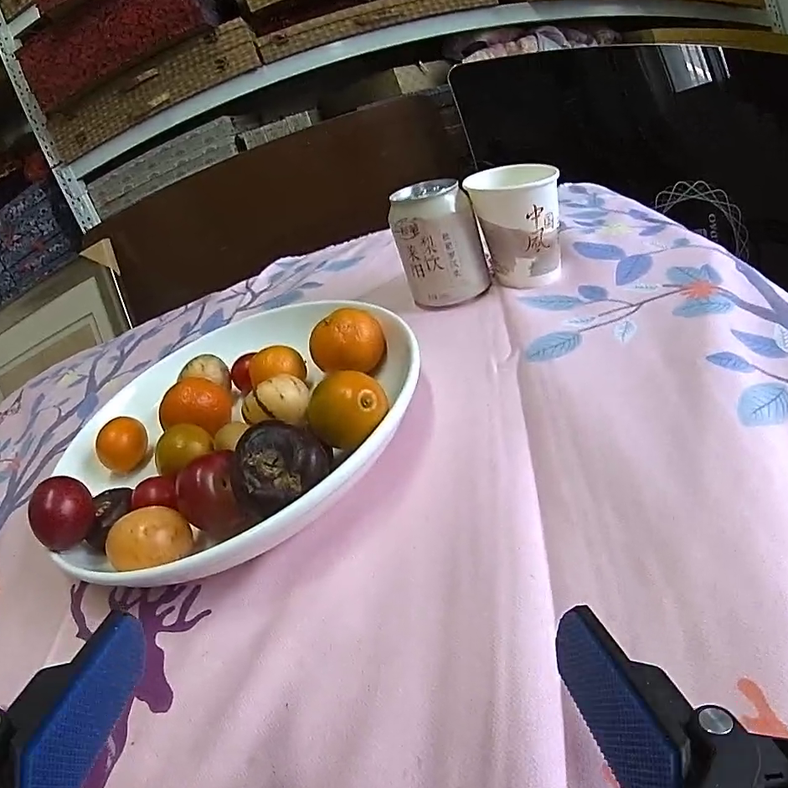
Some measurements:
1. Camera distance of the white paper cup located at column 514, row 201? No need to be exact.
31 cm or so.
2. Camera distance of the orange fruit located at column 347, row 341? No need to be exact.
30 cm or so.
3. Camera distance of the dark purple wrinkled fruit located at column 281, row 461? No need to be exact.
22 cm or so.
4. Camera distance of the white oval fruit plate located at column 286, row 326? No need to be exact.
38 cm or so.
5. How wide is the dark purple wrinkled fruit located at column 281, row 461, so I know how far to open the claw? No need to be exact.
Around 4 cm across.
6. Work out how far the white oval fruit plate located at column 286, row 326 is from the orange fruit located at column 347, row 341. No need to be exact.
Around 10 cm, point to point.
